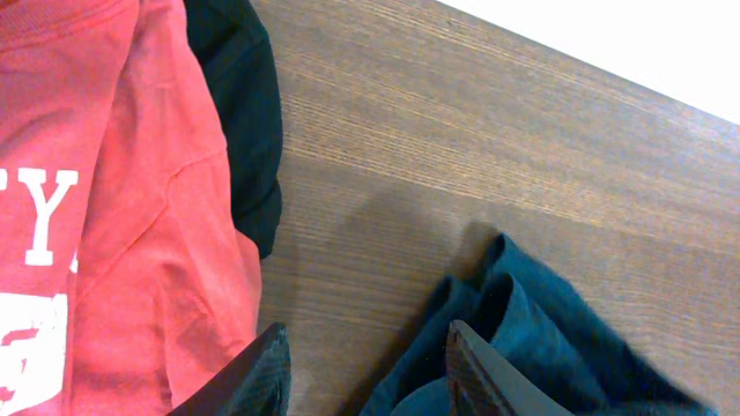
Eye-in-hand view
To be in line with the navy cloth at column 520, row 305, the fingertips should slide 110 millimeters right.
The left/right gap between the gripper fingers and the red T-shirt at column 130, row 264 measures 119 millimeters left.
The forward offset of the navy cloth at column 520, row 305 from the gripper's fingertips along the gripper's axis is 143 millimeters.
Counting only the direction the gripper points, the red T-shirt is ahead of the jaw tips by 83 millimeters.
